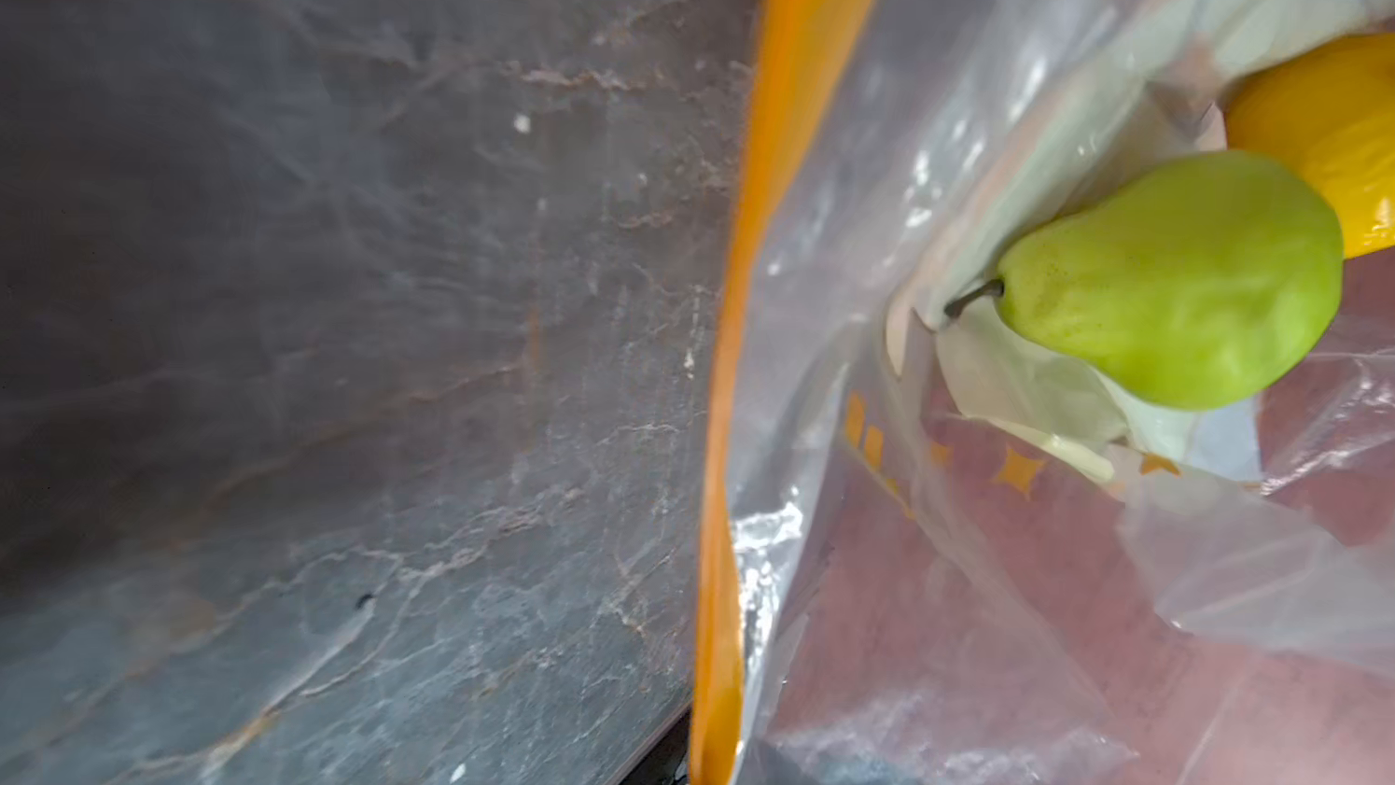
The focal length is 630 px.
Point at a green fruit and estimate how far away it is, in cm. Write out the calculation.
Pixel: (1183, 287)
Edges: (1127, 184), (1237, 401)
Size in the image = √((1237 - 1127)² + (401 - 184)²) = 243 px
Actual size ≈ 7.5 cm
Depth = focal length × actual size / size in the image = 630 × 7.5 / 243 = 19.4 cm
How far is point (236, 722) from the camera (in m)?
0.101
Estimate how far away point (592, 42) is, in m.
0.112
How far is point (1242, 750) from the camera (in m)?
0.520
